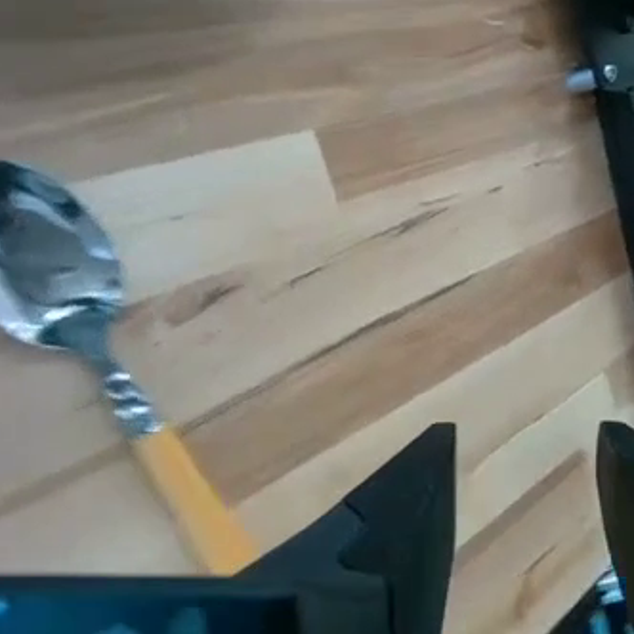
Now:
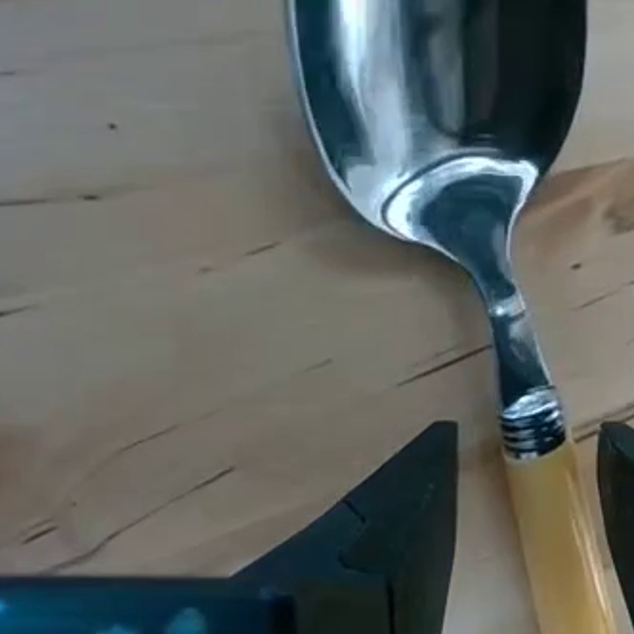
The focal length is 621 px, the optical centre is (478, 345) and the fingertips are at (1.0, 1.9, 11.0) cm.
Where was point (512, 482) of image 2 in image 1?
[142, 453]
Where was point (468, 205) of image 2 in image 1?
[77, 327]
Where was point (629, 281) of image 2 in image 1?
[191, 347]
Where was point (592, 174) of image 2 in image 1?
[150, 302]
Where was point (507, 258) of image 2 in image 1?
[107, 348]
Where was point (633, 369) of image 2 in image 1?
[212, 389]
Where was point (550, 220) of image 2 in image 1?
[131, 327]
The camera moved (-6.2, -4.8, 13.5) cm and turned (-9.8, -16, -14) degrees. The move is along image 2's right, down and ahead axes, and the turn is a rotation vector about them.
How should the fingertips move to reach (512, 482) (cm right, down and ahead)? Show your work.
Same point in image 1: (142, 453)
Lens distortion: small
Without the rotation = (142, 453) rotated by (9.8, 16, 14) degrees = (339, 285)
Shift in y = 285 - 482 = -197 px
Pixels from centre = 285 - 345 = -60 px
Depth = (focal length × move down - pixels from centre × move ahead) / shift = (621 × (-4.8) - (-60) × 13.5) / (-197) = (-2980.8 - (-810)) / (-197) = -2170.8 / (-197) = 11.0 cm
Right of the camera = (x - centre x) × depth / focal length = (512 - 478) × 11.0 / 621 = 0.6 cm
Down from the camera = (y - centre y) × depth / focal length = (482 - 345) × 11.0 / 621 = 2.4 cm
From the fingertips = (right, down, depth) - fingertips = (0.6, 2.4, 11.0) - (1.0, 1.9, 11.0) = (-0.4, 0.5, 0.0) cm
Would the fingertips close on that exact spot? yes
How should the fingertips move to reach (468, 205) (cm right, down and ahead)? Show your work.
Same point in image 1: (77, 327)
Lens distortion: small
Without the rotation = (77, 327) rotated by (9.8, 16, 14) degrees = (307, 160)
Shift in x = 307 - 468 = -161 px
Pixels from centre = 307 - 478 = -171 px
Depth = (focal length × move right - pixels from centre × move ahead) / shift = (621 × (-6.2) - (-171) × 13.5) / (-161) = (-3850.2 - (-2308.5)) / (-161) = -1541.7 / (-161) = 9.6 cm
Right of the camera = (x - centre x) × depth / focal length = (468 - 478) × 9.6 / 621 = -0.2 cm
Down from the camera = (y - centre y) × depth / focal length = (205 - 345) × 9.6 / 621 = -2.2 cm
From the fingertips = (right, down, depth) - fingertips = (-0.2, -2.2, 9.6) - (1.0, 1.9, 11.0) = (-1.2, -4.1, -1.4) cm
Would the fingertips close on that exact spot? no
